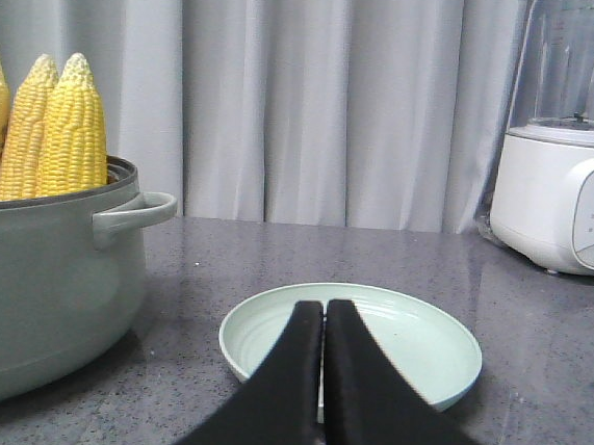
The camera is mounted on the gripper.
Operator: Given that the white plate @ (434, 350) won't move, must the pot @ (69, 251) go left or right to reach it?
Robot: Right.
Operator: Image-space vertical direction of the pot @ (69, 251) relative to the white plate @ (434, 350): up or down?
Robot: Up.
